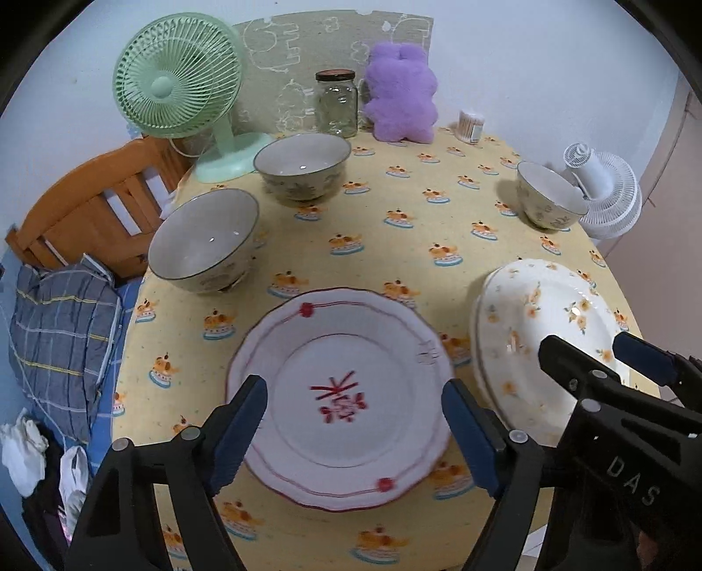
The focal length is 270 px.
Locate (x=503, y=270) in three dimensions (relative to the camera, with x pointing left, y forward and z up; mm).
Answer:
(-146, 235, 35)

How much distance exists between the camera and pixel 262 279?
0.920 ft

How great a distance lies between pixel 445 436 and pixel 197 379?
22.2cm

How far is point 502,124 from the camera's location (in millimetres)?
501

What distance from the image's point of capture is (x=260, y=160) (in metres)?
0.302

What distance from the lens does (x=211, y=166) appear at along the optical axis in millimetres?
391

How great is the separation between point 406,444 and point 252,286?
0.709ft

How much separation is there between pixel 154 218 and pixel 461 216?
741 mm

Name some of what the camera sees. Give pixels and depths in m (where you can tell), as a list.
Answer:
- wooden chair [87, 211]
- small cotton-swab tub [472, 126]: 0.431 m
- green fan [174, 84]
- yellow tablecloth [395, 247]: 0.302 m
- purple plush toy [402, 92]: 0.367 m
- glass jar [337, 105]

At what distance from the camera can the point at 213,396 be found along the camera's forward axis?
214 millimetres

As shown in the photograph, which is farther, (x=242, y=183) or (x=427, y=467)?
(x=242, y=183)

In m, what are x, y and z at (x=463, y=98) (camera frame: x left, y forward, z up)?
(-0.252, 0.447, 0.482)

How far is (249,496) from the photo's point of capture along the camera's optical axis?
0.560 feet

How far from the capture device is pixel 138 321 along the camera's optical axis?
0.820 feet

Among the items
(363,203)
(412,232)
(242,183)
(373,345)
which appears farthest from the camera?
(242,183)

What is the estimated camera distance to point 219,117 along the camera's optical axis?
0.288 metres

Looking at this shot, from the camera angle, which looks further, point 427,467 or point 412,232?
point 412,232

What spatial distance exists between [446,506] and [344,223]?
31.8cm
